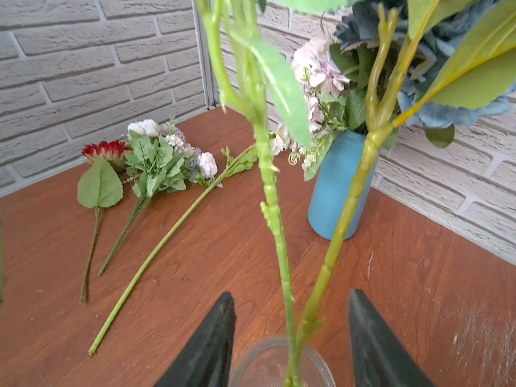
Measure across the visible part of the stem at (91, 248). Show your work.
Physical size ≈ 16.2 cm
Opposite edges: (83, 303), (99, 206)
Apparent size = √((99 − 83)² + (303 − 206)²) = 98 px
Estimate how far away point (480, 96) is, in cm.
14.4
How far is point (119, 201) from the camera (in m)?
0.486
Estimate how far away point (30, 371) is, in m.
0.290
